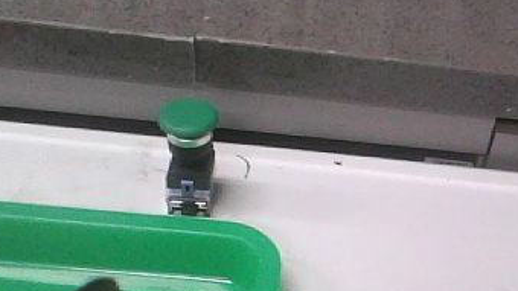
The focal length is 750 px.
Q1. Let's figure out how wide the green button is.
(A) 5.8 centimetres (B) 2.4 centimetres (C) 3.7 centimetres
A1. C

Q2. How far back from the lens is the green button?
(A) 48.0 centimetres (B) 4.7 centimetres (C) 22.1 centimetres (D) 10.2 centimetres
A2. A

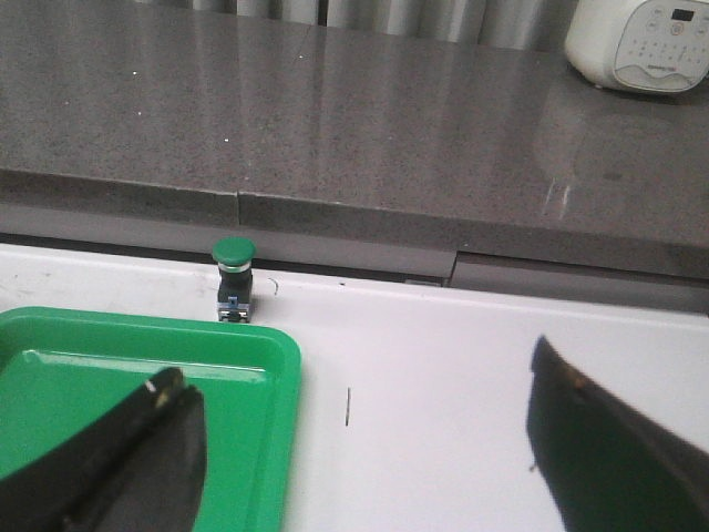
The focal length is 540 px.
Q3. How far back from the lens is the white appliance at (628, 44)?
(A) 80.1 centimetres (B) 50.5 centimetres
A3. A

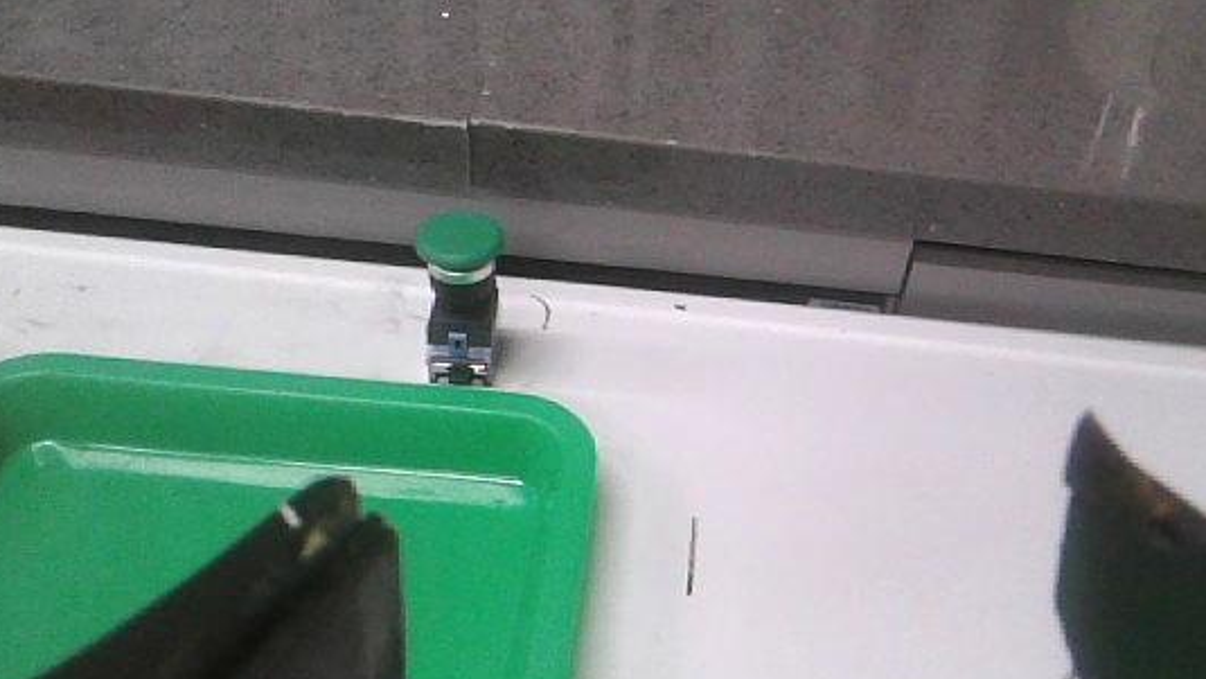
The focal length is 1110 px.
Q4. How far back from the lens is the green button?
(A) 48.0 centimetres (B) 103.7 centimetres (C) 32.6 centimetres (D) 70.5 centimetres
A4. A

